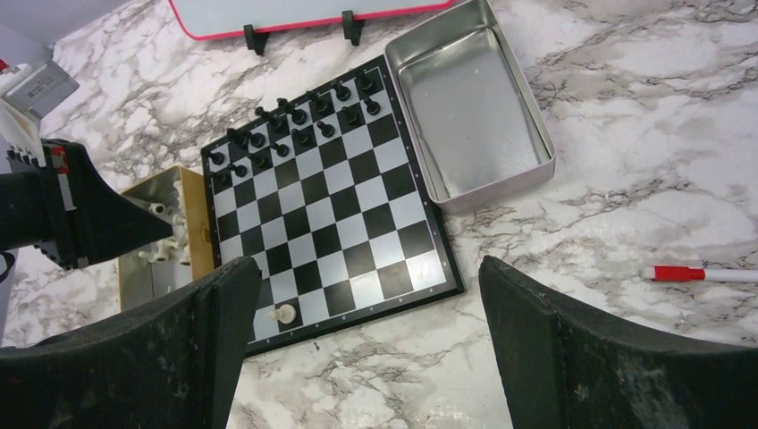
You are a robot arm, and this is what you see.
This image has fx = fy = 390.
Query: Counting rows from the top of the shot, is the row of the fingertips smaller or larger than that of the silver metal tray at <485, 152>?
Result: The row number is larger for the fingertips.
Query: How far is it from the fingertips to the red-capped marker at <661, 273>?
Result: About 0.277 m from the red-capped marker at <661, 273>.
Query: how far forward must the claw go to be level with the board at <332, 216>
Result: Around 0.190 m forward.
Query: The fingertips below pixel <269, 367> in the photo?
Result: No.
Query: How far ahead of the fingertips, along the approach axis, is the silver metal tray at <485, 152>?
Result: Close to 0.218 m.
